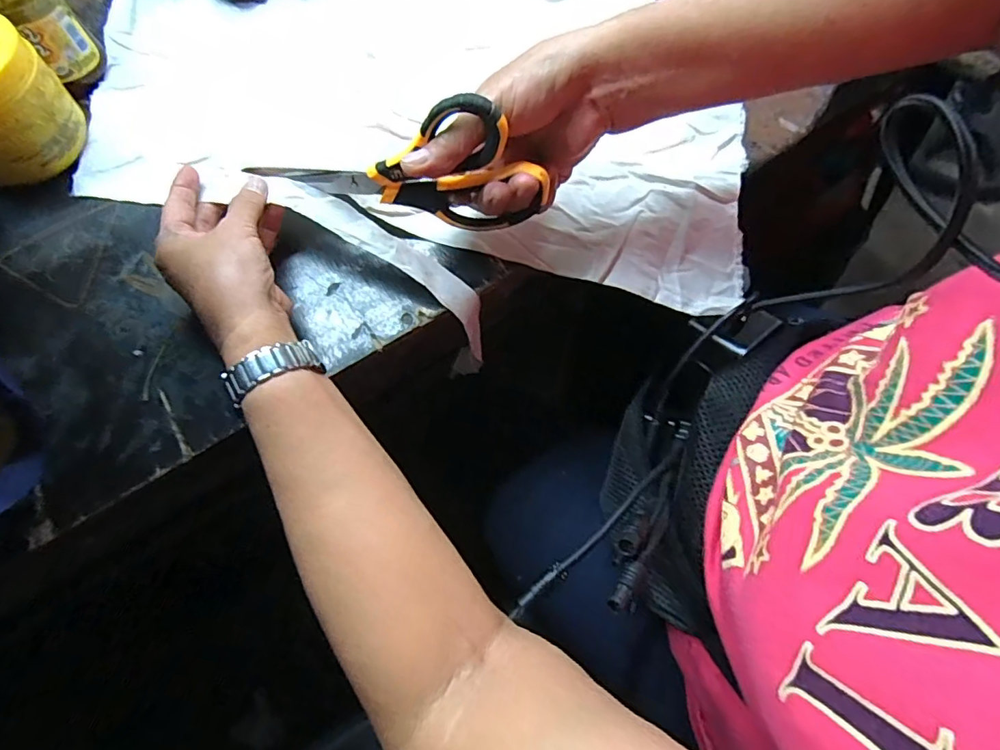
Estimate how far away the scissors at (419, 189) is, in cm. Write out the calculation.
Edge pixels: (246, 171), (553, 193)
Actual size across the view ≈ 19.1 cm
Size in pixels = √((553 - 246)² + (193 - 171)²) = 308 px
Focal length ≈ 520 px
Distance = focal length · actual size / size in pixels = 520 · 19.1 / 308 = 32.2 cm
